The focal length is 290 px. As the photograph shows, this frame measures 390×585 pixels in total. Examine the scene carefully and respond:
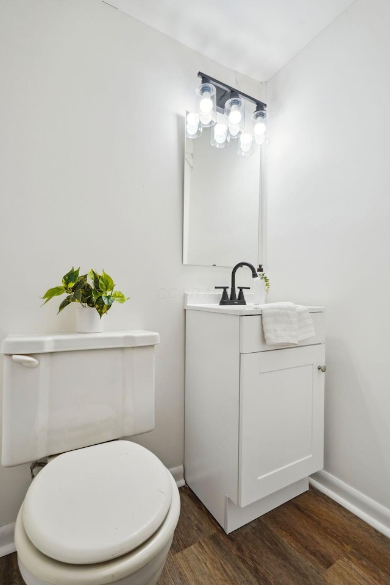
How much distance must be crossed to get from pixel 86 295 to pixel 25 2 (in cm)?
114

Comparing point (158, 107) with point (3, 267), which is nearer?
point (3, 267)

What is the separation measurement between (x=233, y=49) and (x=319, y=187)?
85 cm

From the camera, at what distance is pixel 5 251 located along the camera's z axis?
3.43 ft

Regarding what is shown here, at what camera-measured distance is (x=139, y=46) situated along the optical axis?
1321 millimetres

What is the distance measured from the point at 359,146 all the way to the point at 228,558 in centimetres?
169

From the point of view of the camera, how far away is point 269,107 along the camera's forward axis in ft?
5.62

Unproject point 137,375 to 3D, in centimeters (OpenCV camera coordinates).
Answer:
(-21, 30, 104)

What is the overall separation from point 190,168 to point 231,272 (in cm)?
58

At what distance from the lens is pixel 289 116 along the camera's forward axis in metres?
1.58

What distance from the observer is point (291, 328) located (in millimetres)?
1105

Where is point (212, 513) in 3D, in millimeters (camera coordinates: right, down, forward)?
(72, 916, 1186)

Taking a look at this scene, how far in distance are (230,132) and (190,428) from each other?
1.51m

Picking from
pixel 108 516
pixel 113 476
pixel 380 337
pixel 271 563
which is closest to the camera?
pixel 108 516

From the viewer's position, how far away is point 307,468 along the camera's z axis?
4.03ft

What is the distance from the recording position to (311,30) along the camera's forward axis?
1393mm

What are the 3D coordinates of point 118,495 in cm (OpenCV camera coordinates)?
(-18, 49, 69)

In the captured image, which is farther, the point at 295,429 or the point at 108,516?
the point at 295,429

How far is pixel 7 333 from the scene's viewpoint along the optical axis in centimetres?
105

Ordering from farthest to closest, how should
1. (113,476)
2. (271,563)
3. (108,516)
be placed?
1. (271,563)
2. (113,476)
3. (108,516)

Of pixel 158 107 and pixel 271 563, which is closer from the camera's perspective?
pixel 271 563

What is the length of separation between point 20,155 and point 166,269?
2.38 feet

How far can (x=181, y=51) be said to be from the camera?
1438 mm
